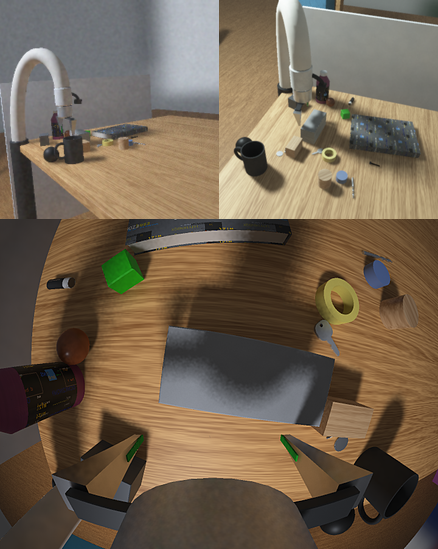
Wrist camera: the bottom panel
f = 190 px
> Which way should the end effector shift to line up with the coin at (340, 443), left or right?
right
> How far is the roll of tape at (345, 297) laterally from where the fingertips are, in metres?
0.148 to the right
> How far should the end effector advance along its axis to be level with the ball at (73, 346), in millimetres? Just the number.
24
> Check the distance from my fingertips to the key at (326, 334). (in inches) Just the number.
6.1
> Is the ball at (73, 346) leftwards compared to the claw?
yes
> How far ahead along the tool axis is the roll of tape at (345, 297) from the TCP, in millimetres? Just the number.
42
